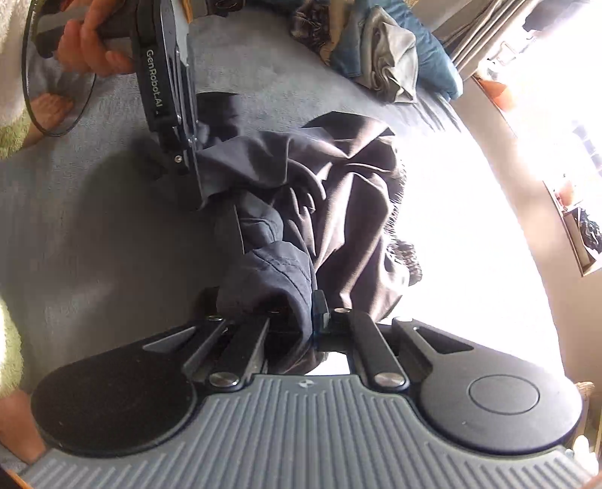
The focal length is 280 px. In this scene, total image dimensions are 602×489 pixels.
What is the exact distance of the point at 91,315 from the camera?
0.205 meters

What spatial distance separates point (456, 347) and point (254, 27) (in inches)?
31.04

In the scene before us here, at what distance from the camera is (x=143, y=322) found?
0.758 ft

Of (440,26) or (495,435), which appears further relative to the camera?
(440,26)

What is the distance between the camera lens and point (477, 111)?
56.64 inches

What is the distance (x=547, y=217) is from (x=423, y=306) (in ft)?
4.590

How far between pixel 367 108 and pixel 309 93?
164mm

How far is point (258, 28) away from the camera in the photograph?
23.00 inches

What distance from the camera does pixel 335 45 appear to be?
55.6cm

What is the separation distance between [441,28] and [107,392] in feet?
6.916

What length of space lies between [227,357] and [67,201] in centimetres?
30.9

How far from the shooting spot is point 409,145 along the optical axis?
63.1 centimetres

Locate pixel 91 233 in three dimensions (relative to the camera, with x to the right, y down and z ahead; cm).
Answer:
(-23.0, -0.2, 23.5)

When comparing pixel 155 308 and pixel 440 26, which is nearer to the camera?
pixel 155 308

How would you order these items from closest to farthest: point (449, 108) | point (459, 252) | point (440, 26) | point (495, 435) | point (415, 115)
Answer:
point (495, 435) → point (459, 252) → point (415, 115) → point (449, 108) → point (440, 26)

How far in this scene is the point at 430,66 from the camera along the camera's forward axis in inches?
32.58

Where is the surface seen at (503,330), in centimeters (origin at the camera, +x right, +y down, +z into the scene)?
(45.4, 22.0, 50.2)

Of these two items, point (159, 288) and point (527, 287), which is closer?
point (159, 288)

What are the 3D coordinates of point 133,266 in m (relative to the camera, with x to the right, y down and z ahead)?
(-0.177, 0.032, 0.247)

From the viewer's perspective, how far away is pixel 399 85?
0.641 meters

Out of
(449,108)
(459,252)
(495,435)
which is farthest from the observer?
(449,108)

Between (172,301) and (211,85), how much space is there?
14.49 inches

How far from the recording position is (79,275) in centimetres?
21.3
